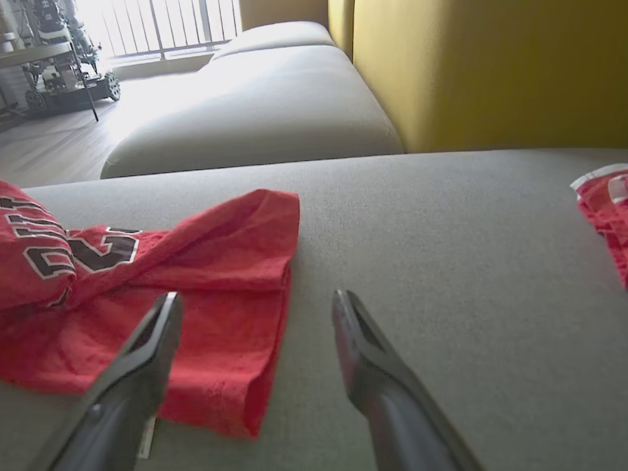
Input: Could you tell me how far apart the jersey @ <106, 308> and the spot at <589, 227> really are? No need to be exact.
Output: 14in
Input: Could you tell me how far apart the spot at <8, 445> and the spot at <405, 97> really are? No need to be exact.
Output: 27in
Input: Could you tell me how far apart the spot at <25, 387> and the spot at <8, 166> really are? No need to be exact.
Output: 77in
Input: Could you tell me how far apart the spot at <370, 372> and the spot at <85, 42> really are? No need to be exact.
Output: 123in
